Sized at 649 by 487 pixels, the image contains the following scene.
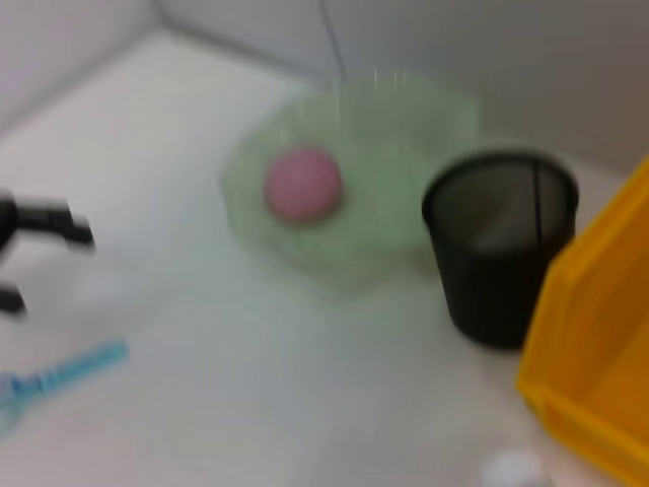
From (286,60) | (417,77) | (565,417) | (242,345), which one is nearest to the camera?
(565,417)

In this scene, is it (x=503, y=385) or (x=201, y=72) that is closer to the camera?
(x=503, y=385)

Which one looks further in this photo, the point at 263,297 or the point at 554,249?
the point at 263,297

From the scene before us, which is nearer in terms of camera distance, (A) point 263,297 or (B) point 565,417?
(B) point 565,417

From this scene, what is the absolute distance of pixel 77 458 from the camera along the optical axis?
0.418 m

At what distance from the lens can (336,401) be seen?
0.391 metres

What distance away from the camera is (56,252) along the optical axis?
579 mm

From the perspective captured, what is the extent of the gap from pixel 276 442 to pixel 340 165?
254 millimetres

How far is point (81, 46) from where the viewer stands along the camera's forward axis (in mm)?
840

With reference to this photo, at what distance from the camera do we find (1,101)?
80.0 centimetres

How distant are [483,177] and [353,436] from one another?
176mm

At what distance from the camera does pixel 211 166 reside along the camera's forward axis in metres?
0.605

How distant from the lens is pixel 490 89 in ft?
1.604

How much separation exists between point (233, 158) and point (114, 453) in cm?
24.2

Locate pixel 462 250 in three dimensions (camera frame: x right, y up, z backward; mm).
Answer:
(70, -2, -324)

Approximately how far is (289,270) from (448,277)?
157 millimetres

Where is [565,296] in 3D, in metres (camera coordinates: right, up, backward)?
(0.107, -0.023, -0.283)

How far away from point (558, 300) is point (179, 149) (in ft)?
1.505

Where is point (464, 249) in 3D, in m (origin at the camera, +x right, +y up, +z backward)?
(0.070, -0.002, -0.322)

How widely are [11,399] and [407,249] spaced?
0.319 m

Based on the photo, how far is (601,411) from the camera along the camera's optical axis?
34.6 centimetres

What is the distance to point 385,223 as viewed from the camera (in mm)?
480

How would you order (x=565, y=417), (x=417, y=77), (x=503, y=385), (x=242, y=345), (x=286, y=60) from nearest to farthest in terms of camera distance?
(x=565, y=417)
(x=503, y=385)
(x=242, y=345)
(x=417, y=77)
(x=286, y=60)
